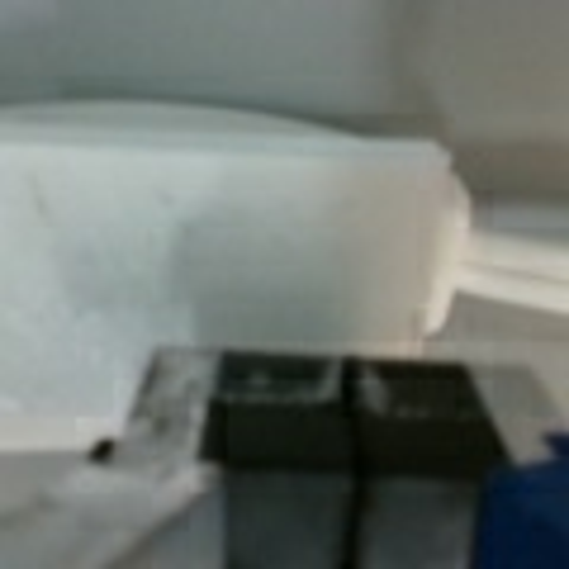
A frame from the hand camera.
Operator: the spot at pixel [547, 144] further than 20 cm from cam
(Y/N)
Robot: N
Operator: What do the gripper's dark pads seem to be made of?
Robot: Black rubber or plastic
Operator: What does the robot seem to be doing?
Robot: It seems to be moving its gripper up to a large white object.
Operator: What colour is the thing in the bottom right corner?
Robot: It is dark blue.
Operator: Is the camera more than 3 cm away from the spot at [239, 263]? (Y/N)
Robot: Y
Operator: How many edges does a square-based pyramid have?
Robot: Eight edges
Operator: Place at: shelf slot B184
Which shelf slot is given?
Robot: B184
